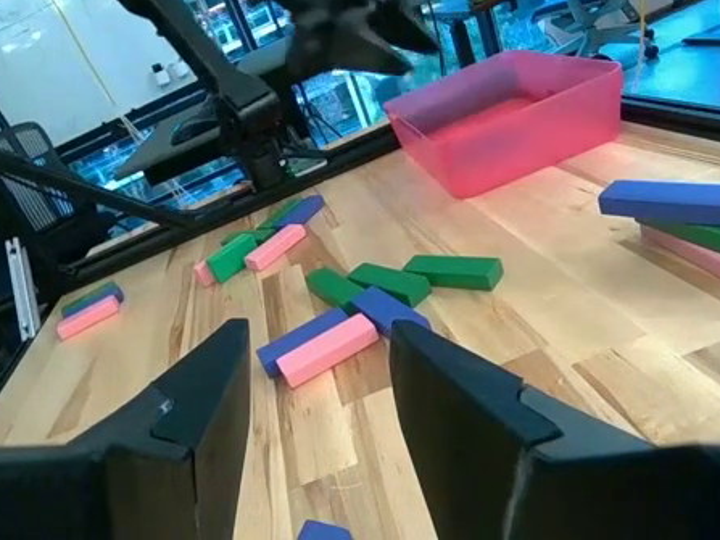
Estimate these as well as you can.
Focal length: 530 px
### From the tips of the fingers, how far forward along the approach axis is the pink block at (353, 336)? Reply in plain English.
Depth-wise, along the approach, the pink block at (353, 336) lies in front of the fingers by 0.240 m.

### From the tips of the fingers, how far forward along the approach axis is the blue block at (703, 203)? Reply in plain English.
Depth-wise, along the approach, the blue block at (703, 203) lies in front of the fingers by 0.195 m.

### From the tips of the fingers, how far forward along the approach axis is the green block at (403, 284)? Reply in plain English.
Depth-wise, along the approach, the green block at (403, 284) lies in front of the fingers by 0.280 m.

